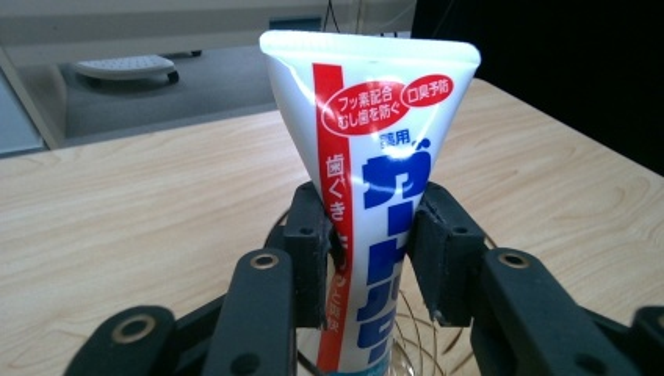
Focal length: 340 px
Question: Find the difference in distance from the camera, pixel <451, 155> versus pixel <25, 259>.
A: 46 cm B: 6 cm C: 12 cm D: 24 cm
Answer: C

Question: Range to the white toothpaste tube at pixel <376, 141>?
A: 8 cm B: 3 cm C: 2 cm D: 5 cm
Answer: A

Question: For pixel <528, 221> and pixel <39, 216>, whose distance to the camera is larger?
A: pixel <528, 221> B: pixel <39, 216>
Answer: A

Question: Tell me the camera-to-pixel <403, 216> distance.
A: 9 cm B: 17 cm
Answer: A

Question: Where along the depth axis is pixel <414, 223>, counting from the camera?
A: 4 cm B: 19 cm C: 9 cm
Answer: C

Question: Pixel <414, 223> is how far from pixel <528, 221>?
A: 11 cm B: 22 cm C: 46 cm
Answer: B

